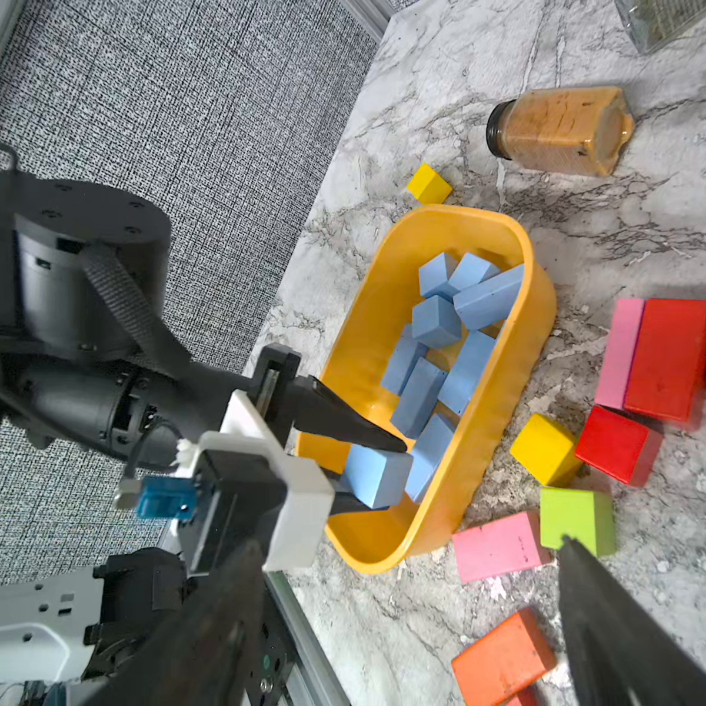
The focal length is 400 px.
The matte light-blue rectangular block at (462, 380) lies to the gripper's right.
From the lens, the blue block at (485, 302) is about 0.293 m away.
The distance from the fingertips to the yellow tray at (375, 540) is 0.221 m.
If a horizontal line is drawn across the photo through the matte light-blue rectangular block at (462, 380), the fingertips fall below it.
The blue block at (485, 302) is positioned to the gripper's right.
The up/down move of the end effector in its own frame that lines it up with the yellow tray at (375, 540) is 0.168 m down.
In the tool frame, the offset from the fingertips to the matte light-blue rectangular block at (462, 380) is 0.038 m to the right, 0.074 m down and 0.201 m forward.
